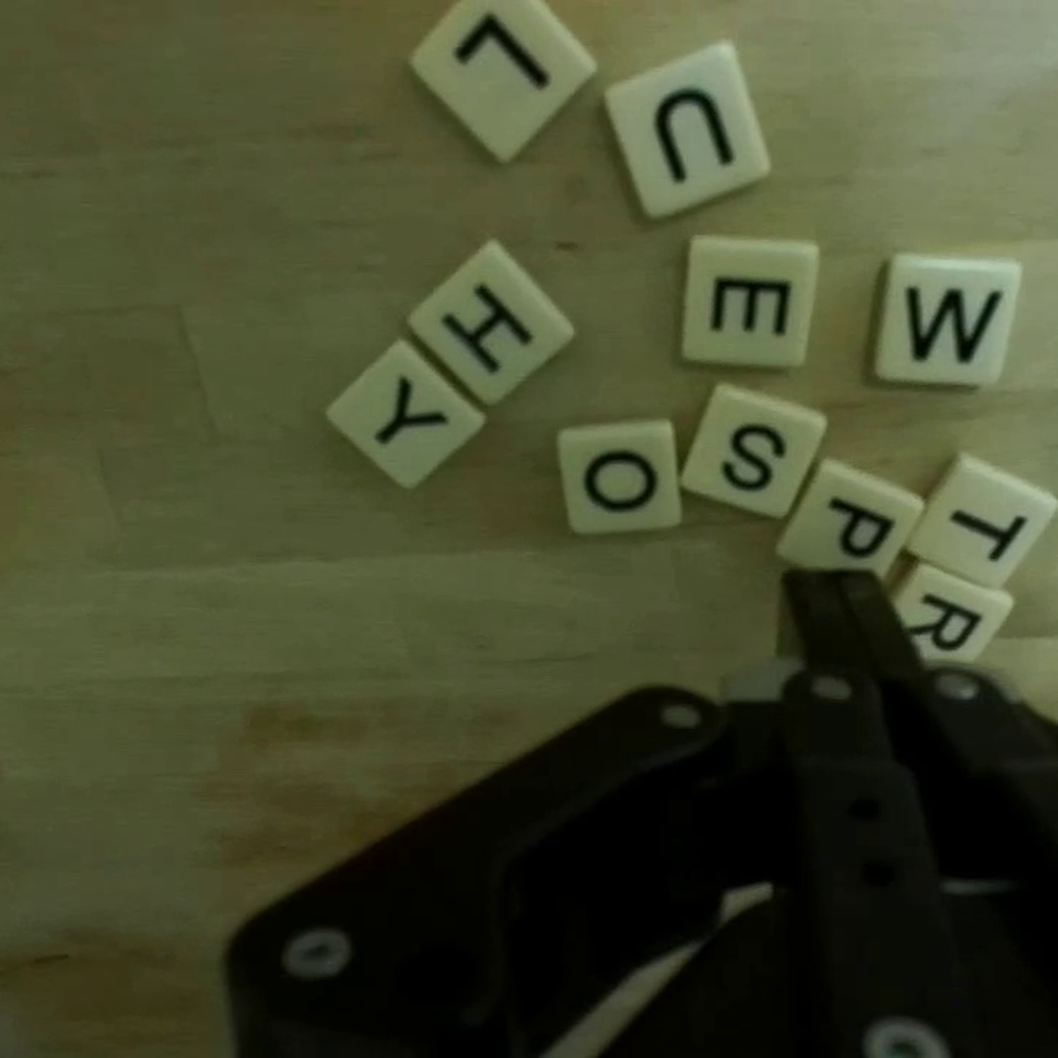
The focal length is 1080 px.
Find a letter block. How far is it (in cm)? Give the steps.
Location: (847, 534)
Edges: (799, 502), (899, 552)
Size in the image = sqrt((899 - 799)**2 + (552 - 502)**2) = 112 px
Actual size ~ 1.9 cm
Distance from the camera = focal length * actual size / size in the image = 1080 * 1.9 / 112 = 18.3 cm
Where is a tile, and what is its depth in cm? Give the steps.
Location: (409, 420)
Edges: (362, 374), (447, 457)
Size in the image = sqrt((447 - 362)**2 + (457 - 374)**2) = 119 px
Actual size ~ 1.9 cm
Distance from the camera = focal length * actual size / size in the image = 1080 * 1.9 / 119 = 17.2 cm
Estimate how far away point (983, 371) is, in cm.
16.3
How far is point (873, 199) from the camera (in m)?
0.157
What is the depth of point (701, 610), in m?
0.191
